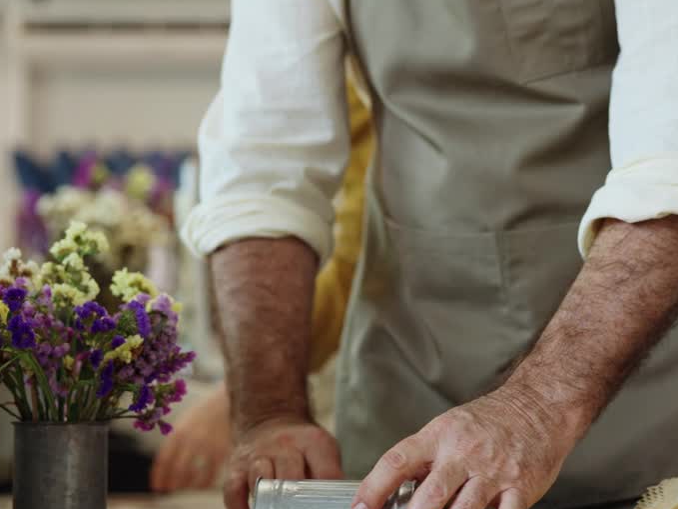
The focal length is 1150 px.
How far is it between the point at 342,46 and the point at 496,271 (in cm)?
34

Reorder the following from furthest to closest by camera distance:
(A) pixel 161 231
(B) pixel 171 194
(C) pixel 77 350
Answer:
(B) pixel 171 194 > (A) pixel 161 231 > (C) pixel 77 350

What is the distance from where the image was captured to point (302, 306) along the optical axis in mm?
1211

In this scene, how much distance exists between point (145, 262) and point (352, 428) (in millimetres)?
1421

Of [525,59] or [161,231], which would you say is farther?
[161,231]

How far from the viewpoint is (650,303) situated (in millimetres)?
868

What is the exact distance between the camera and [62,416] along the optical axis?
0.82m

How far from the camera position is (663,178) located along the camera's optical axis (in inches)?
34.3

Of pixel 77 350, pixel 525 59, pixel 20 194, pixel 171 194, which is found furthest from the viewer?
pixel 20 194

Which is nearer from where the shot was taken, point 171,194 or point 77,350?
point 77,350

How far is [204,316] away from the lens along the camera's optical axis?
2.54 meters

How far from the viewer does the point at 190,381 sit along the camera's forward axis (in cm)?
209

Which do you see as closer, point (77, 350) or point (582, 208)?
point (77, 350)

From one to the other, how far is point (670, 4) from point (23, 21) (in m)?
6.44

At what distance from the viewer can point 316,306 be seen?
143 cm

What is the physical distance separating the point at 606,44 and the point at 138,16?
6.10 m

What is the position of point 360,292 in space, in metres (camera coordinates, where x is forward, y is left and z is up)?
(1.29, -0.02, -0.04)

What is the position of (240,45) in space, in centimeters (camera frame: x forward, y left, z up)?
(130, 11, 23)

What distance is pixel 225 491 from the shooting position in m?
1.04

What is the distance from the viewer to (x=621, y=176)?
2.94 ft

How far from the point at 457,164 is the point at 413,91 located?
0.30ft

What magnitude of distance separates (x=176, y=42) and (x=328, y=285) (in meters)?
5.66

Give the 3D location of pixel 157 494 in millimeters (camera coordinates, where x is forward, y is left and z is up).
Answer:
(1625, 253, -335)
